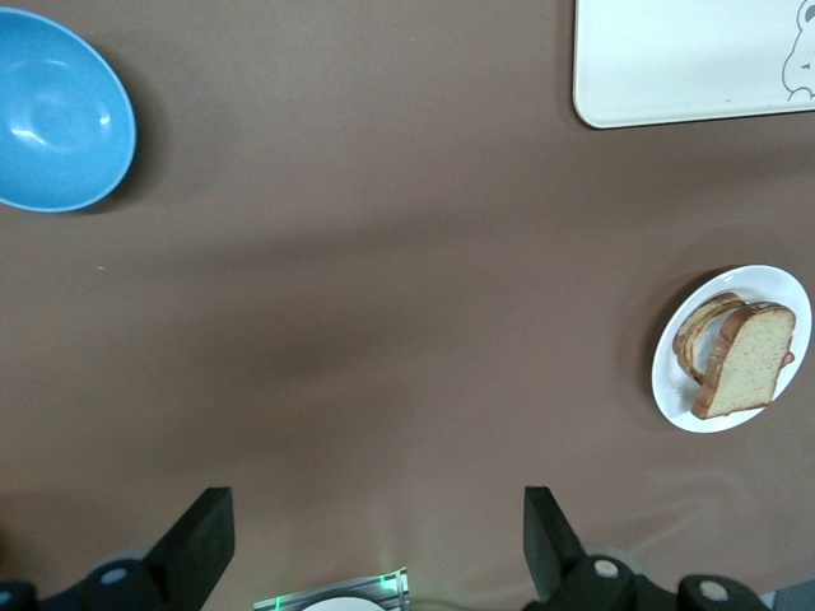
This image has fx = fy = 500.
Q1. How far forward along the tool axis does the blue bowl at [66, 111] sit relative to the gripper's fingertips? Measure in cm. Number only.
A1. 23.8

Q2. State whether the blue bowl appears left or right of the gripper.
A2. left

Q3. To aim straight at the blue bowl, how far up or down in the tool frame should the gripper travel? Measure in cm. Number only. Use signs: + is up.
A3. +19.9

